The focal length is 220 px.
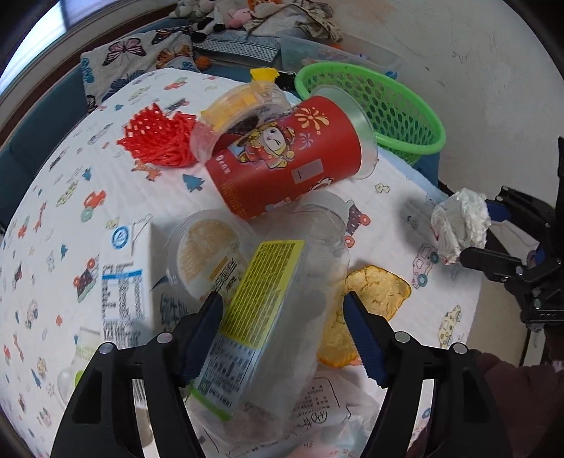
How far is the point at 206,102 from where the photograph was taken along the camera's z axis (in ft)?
0.807

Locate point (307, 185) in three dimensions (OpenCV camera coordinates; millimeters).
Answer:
(18, -38, 146)

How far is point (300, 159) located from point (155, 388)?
14.0 centimetres

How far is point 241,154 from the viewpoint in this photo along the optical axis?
13.4 cm

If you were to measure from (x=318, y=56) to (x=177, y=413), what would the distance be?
0.868 meters

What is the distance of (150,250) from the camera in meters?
0.105

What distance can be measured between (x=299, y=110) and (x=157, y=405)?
0.179 meters

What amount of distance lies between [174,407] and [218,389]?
0.147 ft

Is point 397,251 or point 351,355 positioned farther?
point 397,251

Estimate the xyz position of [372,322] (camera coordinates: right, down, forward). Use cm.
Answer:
(4.0, 3.6, 8.5)

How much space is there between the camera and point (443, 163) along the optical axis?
811 mm

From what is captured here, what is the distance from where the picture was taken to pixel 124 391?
0.049 metres

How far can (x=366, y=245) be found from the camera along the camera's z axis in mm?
182

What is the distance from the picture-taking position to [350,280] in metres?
0.146

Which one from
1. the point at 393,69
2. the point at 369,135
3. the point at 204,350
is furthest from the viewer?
the point at 393,69

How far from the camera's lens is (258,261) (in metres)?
0.127

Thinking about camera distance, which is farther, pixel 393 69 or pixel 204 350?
pixel 393 69

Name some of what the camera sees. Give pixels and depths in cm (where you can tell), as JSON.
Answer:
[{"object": "orange scrap", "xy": [377, 292], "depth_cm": 13.7}, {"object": "red cup", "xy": [282, 158], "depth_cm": 13.1}, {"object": "clear plastic bottle", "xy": [282, 317]}]
